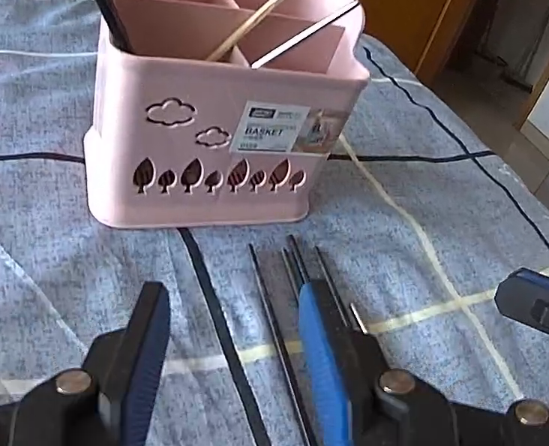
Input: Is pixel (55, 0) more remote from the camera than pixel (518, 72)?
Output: no
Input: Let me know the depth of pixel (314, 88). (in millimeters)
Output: 238
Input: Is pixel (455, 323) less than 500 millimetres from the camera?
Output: yes
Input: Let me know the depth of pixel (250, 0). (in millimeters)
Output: 277
